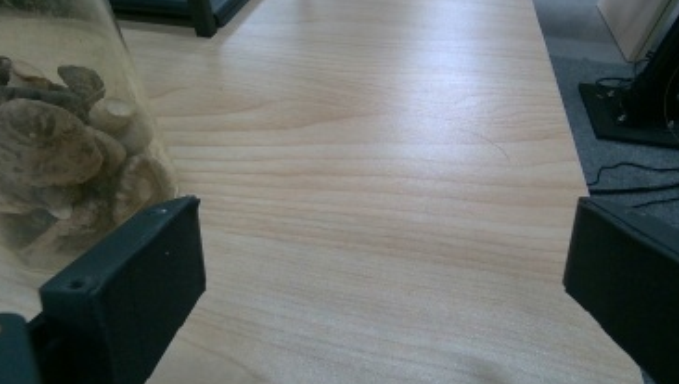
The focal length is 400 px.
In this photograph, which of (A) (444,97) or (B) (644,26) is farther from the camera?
(B) (644,26)

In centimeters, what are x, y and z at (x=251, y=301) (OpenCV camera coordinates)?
(-2.8, 3.5, 13.2)

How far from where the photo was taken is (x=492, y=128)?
0.191m

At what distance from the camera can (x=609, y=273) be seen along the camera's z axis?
0.265ft

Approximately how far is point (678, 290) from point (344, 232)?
10.1 centimetres

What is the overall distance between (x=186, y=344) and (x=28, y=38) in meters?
0.091

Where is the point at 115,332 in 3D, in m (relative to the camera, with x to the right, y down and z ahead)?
(-0.034, 0.021, 0.061)

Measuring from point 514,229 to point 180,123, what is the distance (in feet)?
0.512

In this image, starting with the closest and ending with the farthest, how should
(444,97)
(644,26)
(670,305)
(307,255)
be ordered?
(670,305)
(307,255)
(444,97)
(644,26)

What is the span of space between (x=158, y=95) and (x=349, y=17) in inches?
5.41

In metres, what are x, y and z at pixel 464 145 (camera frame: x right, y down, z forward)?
(0.057, -0.021, 0.183)

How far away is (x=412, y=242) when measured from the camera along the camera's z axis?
0.482ft

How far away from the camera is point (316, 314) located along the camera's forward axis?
5.06 inches

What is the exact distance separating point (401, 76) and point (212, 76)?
0.104m

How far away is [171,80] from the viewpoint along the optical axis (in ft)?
0.724

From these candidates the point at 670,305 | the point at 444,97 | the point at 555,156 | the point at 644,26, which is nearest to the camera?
the point at 670,305

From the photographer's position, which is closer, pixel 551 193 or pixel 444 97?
pixel 551 193

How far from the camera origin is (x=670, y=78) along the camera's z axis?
114.6cm

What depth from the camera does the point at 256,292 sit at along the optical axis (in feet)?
0.439

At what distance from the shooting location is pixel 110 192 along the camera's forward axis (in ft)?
0.426

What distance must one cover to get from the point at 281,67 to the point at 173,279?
174mm

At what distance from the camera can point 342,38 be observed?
0.254 m

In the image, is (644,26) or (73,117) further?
(644,26)
